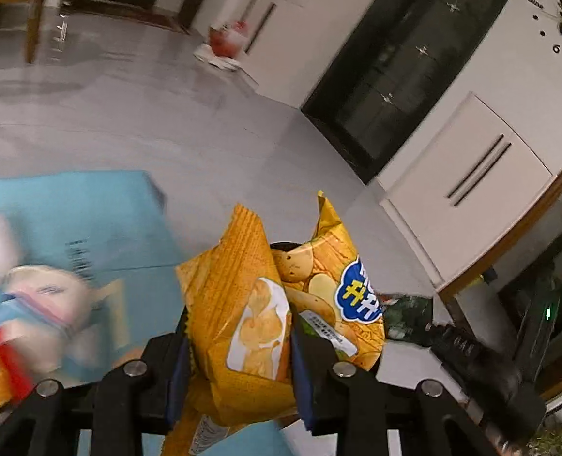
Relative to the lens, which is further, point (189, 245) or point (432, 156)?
point (432, 156)

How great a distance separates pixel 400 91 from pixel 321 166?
3.153ft

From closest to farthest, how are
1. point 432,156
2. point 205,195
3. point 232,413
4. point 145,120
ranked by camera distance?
point 232,413
point 205,195
point 145,120
point 432,156

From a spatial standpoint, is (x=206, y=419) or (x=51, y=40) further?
(x=51, y=40)

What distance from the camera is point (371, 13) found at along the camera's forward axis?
69.05 inches

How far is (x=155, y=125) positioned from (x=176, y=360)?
1204mm

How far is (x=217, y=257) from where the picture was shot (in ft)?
0.306

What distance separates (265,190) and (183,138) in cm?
39.5

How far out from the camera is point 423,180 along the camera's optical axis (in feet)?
5.173

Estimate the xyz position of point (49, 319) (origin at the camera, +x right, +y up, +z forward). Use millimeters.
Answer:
(-178, -71, 170)

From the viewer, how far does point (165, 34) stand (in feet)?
7.430

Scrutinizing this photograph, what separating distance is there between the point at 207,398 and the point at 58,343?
17.5cm

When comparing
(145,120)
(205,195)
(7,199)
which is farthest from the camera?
(145,120)

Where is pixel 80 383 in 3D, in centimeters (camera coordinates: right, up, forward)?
(-16.5, -13.2, 18.2)

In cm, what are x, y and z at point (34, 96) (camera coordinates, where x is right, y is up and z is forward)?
(-96.5, 55.5, 79.6)

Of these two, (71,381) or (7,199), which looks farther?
(7,199)

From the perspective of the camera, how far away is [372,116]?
2123 mm

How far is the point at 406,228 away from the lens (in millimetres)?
1659

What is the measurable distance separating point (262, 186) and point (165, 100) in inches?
26.68

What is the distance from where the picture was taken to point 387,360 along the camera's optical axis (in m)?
0.889

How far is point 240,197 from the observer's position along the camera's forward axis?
3.458 feet

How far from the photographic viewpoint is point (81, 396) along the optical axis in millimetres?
56

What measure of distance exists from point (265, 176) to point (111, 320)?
41.89 inches
